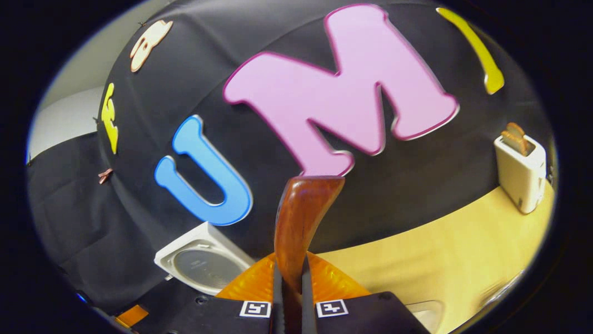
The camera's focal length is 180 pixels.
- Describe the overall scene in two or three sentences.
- A gripper with orange fingertips holds a brown, wood-like handle above a light wooden surface. Behind it, a black cloth backdrop carries colourful cut-out shapes, including a big pink M and a blue U. A white toaster with bread in it stands on the right, and a white object with a round grey section sits at the lower left.
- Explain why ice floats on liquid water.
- Ice floats because water expands as it freezes, making ice less dense than liquid water.
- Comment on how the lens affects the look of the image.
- Strong fisheye distortion with dark corners.
- Determine the distance from the point at x=204, y=259 to the point at x=302, y=217.
- About 359 mm
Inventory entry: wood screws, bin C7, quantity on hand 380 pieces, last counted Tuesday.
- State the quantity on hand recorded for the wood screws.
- 380 pieces
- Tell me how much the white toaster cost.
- The photo doesn't show what the toaster cost, so I can't tell.
- The point at x=302, y=217 — depth?
- About 87 mm
- distance pixel x=257, y=272 and pixel x=384, y=99
- About 307 mm
